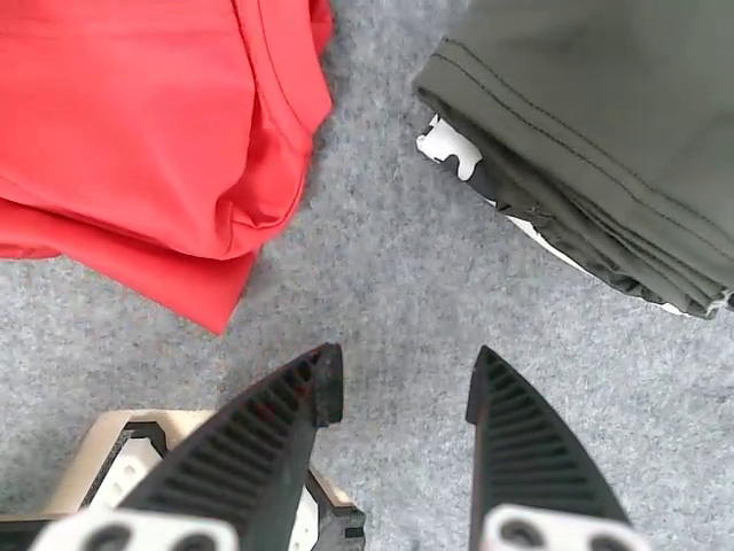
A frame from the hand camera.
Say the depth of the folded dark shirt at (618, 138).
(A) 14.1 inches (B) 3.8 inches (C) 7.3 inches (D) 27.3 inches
C

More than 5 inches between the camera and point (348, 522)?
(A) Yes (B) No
A

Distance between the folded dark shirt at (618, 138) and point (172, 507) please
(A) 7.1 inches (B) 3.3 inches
A

